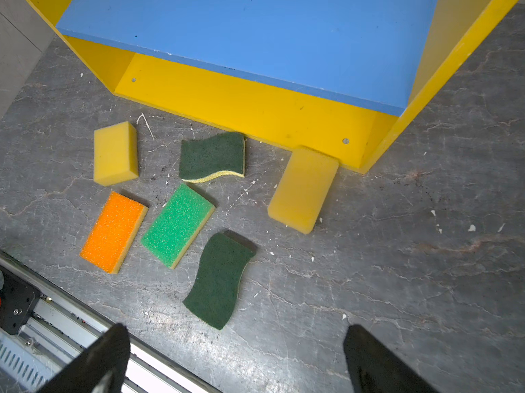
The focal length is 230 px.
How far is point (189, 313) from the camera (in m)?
0.345
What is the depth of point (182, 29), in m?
0.298
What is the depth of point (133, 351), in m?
0.345
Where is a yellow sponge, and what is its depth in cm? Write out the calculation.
Position in the image: (298, 198)
Edges: (287, 225), (317, 152)
Apparent size = sqrt((317 - 287)^2 + (225 - 152)^2) = 79 px
Physical size ≈ 11.5 cm
Depth = focal length * physical size / apparent size = 230 * 11.5 / 79 = 33.5 cm
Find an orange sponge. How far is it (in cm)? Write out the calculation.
Position in the image: (119, 221)
Edges: (95, 223), (132, 242)
Apparent size = sqrt((132 - 95)^2 + (242 - 223)^2) = 42 px
Physical size ≈ 7.1 cm
Depth = focal length * physical size / apparent size = 230 * 7.1 / 42 = 38.9 cm
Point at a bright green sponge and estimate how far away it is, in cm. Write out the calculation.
Position in the image: (187, 211)
Edges: (160, 213), (194, 238)
Apparent size = sqrt((194 - 160)^2 + (238 - 213)^2) = 42 px
Physical size ≈ 6.9 cm
Depth = focal length * physical size / apparent size = 230 * 6.9 / 42 = 37.8 cm
